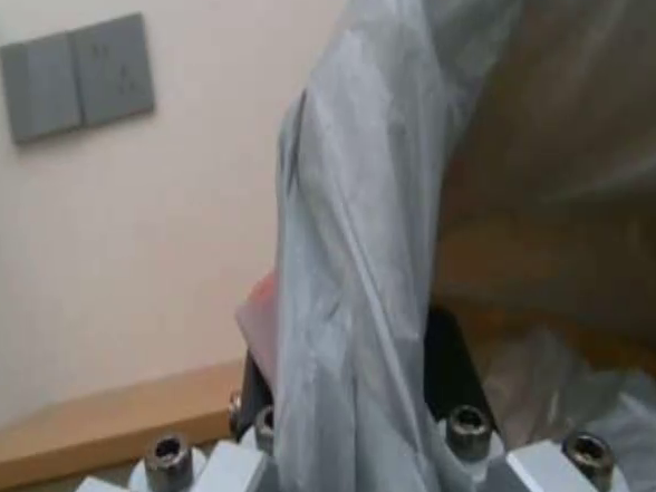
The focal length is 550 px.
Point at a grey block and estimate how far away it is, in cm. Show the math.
Pixel: (111, 48)
Edges: (77, 75), (148, 64)
Span in the image = √((148 − 77)² + (75 − 64)²) = 72 px
True span ≈ 8.3 cm
Distance = focal length × true span ÷ span in the image = 550 × 8.3 ÷ 72 = 63.4 cm
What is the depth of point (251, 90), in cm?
64.2
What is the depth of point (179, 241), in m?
0.65
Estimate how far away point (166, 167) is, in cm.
64.7
